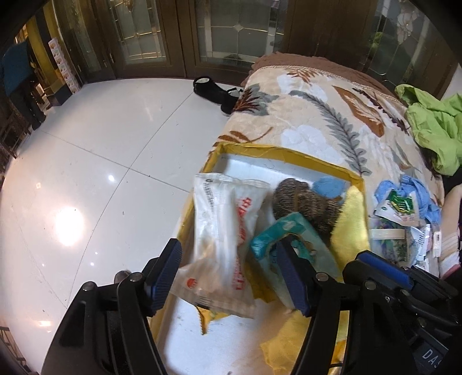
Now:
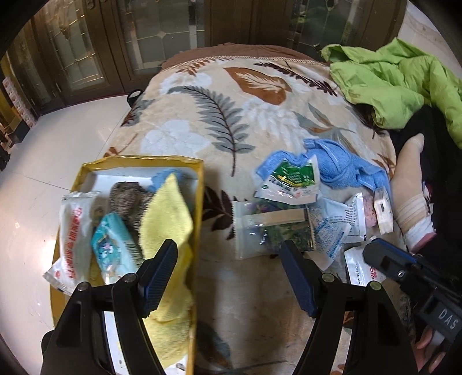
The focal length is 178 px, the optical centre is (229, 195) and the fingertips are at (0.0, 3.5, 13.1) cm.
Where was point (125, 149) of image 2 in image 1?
[259, 139]
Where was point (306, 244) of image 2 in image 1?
[404, 255]
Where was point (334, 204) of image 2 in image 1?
[414, 230]
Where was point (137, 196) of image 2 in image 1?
[322, 199]
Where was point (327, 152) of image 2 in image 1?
[417, 189]
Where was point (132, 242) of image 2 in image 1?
[325, 246]
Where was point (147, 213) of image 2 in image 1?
[341, 220]
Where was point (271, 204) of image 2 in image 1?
[389, 222]
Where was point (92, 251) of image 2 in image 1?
[250, 252]
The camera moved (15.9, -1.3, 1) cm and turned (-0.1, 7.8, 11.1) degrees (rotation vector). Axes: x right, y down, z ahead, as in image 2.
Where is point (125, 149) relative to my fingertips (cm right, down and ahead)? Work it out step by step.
In image 1: (259, 139)
Lens distortion: too large to triangulate
Estimated depth ≈ 24.0 cm
Right of the camera ≈ -16.5 cm
Down from the camera ≈ -7.2 cm
Offset = (right, down, depth) - fingertips = (-16.5, -7.2, 24.0) - (0.0, 3.5, 13.1) = (-16.5, -10.7, 10.9) cm
If I closed now, would that point be between the fingertips? no
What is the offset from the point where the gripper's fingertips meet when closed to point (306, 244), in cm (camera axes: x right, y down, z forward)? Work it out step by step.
In image 1: (404, 255)
Lens distortion: too large to triangulate
Estimated depth ≈ 17.1 cm
Right of the camera ≈ 8.1 cm
Down from the camera ≈ 5.2 cm
Offset = (right, down, depth) - fingertips = (8.1, 5.2, 17.1) - (0.0, 3.5, 13.1) = (8.1, 1.7, 4.0) cm
If I closed now, would that point be between the fingertips? no
